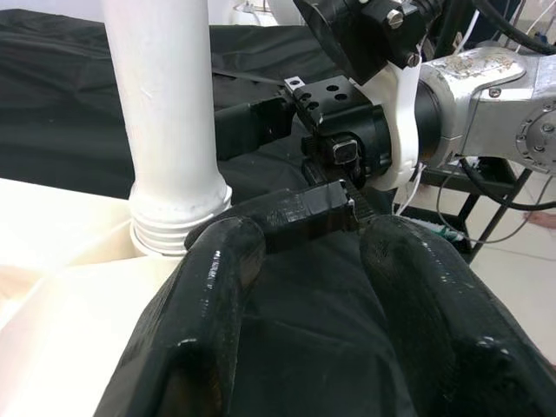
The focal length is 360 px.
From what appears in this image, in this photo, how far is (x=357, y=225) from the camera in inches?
5.59

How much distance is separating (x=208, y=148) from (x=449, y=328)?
120mm

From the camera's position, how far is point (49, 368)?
0.141m

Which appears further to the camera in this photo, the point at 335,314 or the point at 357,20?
the point at 335,314

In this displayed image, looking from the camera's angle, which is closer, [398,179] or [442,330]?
[442,330]

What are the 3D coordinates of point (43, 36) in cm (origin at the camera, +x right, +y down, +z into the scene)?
(-32.0, -22.9, 46.5)

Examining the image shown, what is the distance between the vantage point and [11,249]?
0.579 feet

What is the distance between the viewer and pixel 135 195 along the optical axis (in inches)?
6.30

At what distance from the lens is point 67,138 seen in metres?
0.288

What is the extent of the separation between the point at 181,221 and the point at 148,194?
1.9 centimetres

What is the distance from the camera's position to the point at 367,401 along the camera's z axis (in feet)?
0.498

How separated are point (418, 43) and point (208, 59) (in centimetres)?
7.8

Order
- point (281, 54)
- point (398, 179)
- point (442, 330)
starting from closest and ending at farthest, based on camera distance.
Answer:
1. point (442, 330)
2. point (398, 179)
3. point (281, 54)

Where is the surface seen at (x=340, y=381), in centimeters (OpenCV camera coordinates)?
(2.6, 7.8, 15.7)

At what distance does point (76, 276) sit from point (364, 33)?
0.545ft

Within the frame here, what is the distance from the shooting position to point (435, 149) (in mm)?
192

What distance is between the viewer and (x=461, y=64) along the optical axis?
0.181 metres

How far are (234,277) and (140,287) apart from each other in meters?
0.110

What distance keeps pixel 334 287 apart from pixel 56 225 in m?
0.156

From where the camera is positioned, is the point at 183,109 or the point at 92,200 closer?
the point at 183,109

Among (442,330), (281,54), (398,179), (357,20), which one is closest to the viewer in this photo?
(442,330)

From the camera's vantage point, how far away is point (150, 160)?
14.5 cm

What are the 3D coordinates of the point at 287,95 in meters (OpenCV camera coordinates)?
(0.002, -0.060, 0.189)
